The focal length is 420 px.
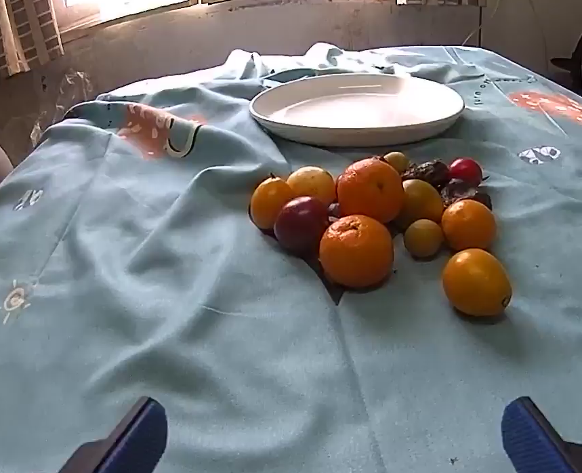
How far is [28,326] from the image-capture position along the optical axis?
258 millimetres

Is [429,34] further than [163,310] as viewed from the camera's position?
Yes

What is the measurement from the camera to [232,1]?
3.704 ft

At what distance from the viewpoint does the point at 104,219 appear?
1.161 feet

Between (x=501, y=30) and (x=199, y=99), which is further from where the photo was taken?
(x=501, y=30)

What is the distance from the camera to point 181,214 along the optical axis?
0.331m

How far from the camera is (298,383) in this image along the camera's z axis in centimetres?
20.1

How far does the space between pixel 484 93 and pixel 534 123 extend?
0.445ft

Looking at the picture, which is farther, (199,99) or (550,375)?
(199,99)

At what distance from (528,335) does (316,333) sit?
122 millimetres

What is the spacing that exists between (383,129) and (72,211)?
12.08 inches

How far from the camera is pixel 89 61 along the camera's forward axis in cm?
115.8

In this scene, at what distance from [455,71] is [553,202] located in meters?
0.407

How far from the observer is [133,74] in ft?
3.966

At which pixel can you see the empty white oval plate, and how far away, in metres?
(357, 109), 0.513 metres

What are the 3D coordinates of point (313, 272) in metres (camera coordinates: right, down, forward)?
(0.015, 0.023, 0.271)

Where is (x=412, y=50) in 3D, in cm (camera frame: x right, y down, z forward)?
(24.6, -40.0, 79.4)

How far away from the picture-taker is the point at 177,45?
3.881 ft
